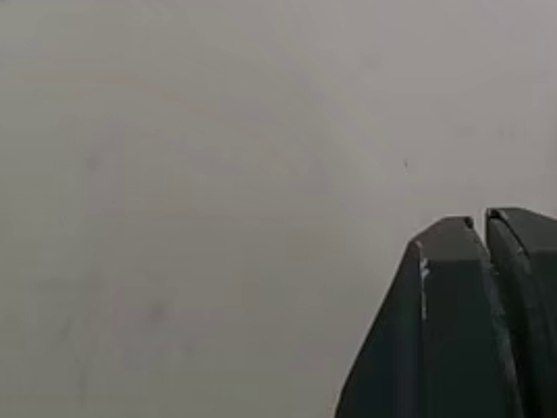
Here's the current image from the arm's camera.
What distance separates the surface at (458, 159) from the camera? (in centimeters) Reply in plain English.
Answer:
The distance from the camera to the surface at (458, 159) is 21.0 cm.
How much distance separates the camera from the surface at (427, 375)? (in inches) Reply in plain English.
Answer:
In camera coordinates, the surface at (427, 375) has a depth of 2.6 in.
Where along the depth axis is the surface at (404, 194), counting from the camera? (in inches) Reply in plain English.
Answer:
The surface at (404, 194) has a depth from the camera of 7.7 in.
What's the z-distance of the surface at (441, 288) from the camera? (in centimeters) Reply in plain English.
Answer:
In this image, the depth of the surface at (441, 288) is roughly 7.7 cm.
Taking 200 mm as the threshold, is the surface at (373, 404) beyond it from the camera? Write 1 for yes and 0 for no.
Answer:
0
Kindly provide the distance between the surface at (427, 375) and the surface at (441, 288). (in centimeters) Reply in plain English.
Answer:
The 3D distance between the surface at (427, 375) and the surface at (441, 288) comes to 1.2 cm.
